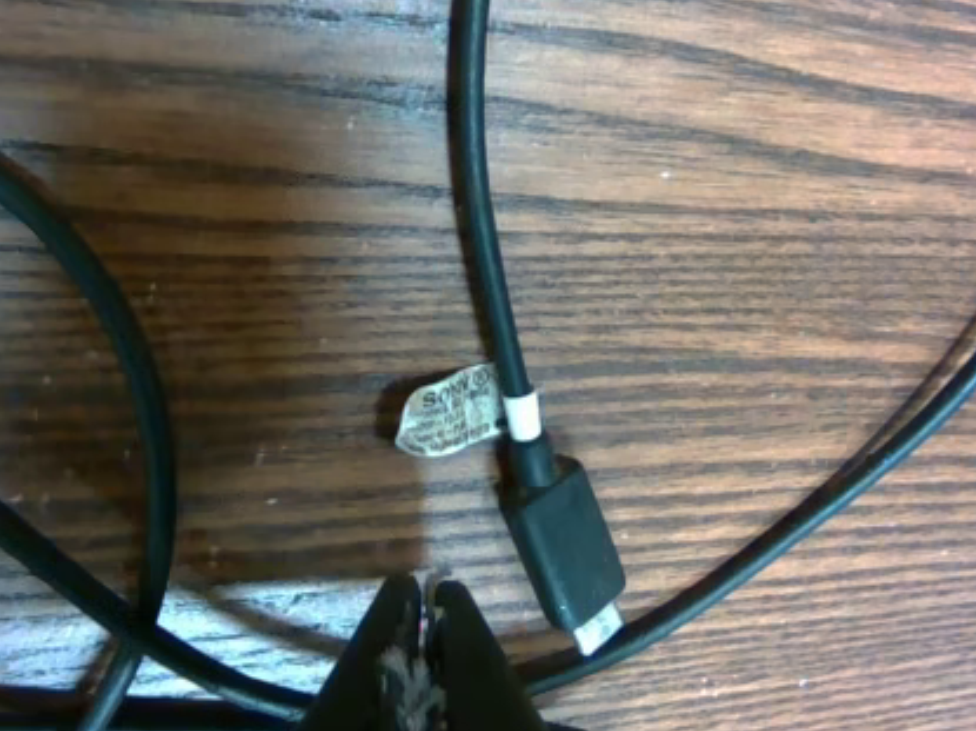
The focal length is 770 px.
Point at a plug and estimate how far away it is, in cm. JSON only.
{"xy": [551, 508], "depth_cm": 9.9}
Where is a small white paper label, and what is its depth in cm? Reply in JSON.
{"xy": [450, 414], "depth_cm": 9.5}
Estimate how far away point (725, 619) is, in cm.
12.3
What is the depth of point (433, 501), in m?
0.103
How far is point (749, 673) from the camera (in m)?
0.128
